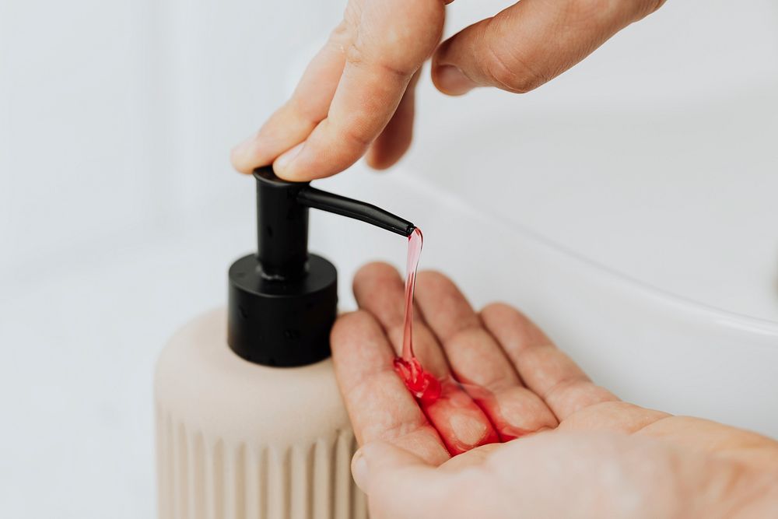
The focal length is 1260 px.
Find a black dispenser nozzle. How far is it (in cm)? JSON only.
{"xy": [289, 275], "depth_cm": 37.9}
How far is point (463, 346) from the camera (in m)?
0.41
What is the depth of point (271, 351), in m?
0.38
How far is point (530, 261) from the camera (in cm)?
39.7
